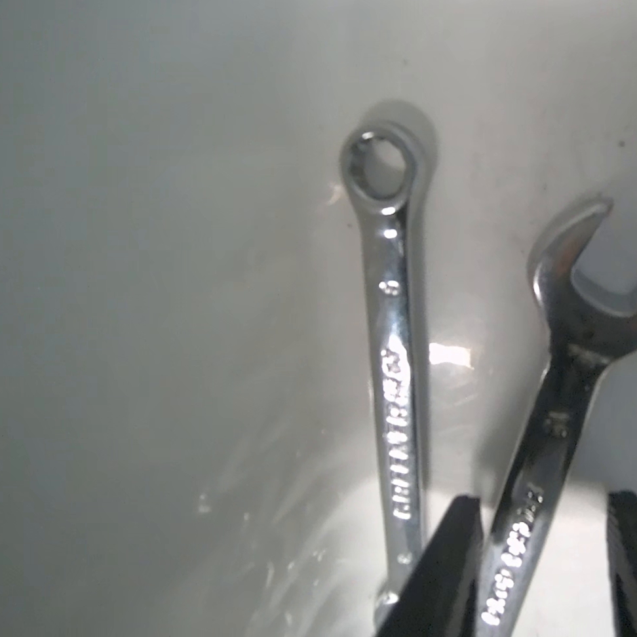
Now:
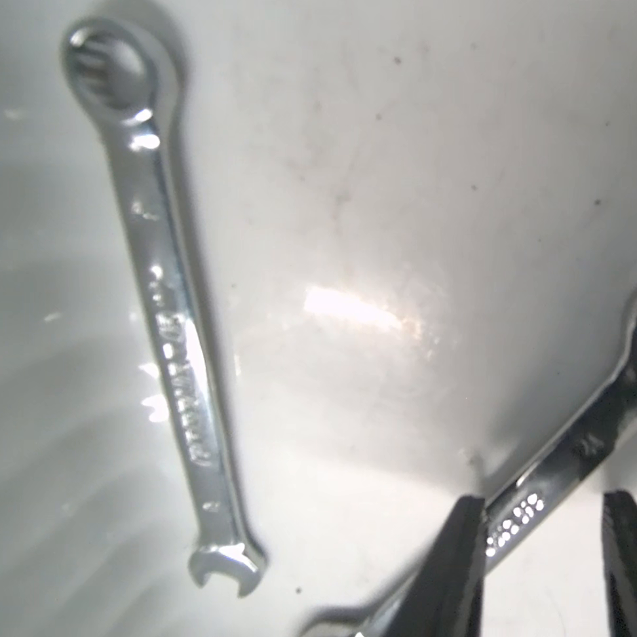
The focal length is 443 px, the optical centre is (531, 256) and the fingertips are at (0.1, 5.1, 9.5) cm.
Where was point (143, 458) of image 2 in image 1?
[352, 509]
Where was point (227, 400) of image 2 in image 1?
[428, 455]
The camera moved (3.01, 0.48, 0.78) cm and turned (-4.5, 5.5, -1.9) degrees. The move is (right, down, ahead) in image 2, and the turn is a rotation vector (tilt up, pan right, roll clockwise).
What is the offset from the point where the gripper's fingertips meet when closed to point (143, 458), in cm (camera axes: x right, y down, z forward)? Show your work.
In image 1: (352, 509)
Lens distortion: small
With the camera's turn undone = (352, 509) rotated by (4.5, -5.5, 1.9) degrees = (301, 468)
Parallax in x = 301 - 143 = 158 px
Pixels from centre = 301 - 531 = -230 px
Depth = (focal length * move right - pixels from centre * move ahead) / parallax = (443 * 3.01 - (-230) * 0.78) / 158 = (1333.43 - (-179.4)) / 158 = 1512.83 / 158 = 9.6 cm
Right of the camera ≈ -8.4 cm
Down from the camera ≈ 4.1 cm
Offset = (right, down, depth) - fingertips = (-8.4, 4.1, 9.6) - (0.1, 5.1, 9.5) = (-8.5, -1.0, 0.1) cm
Between the fingers? no
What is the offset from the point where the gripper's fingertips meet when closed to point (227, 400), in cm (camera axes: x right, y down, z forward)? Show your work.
In image 1: (428, 455)
Lens distortion: small
With the camera's turn undone = (428, 455) rotated by (4.5, -5.5, 1.9) degrees = (380, 415)
Parallax in x = 380 - 227 = 153 px
Pixels from centre = 380 - 531 = -151 px
Depth = (focal length * move right - pixels from centre * move ahead) / parallax = (443 * 3.01 - (-151) * 0.78) / 153 = (1333.43 - (-117.78)) / 153 = 1451.21 / 153 = 9.5 cm
Right of the camera ≈ -6.5 cm
Down from the camera ≈ 2.9 cm
Offset = (right, down, depth) - fingertips = (-6.5, 2.9, 9.5) - (0.1, 5.1, 9.5) = (-6.6, -2.2, 0.0) cm
Between the fingers? no
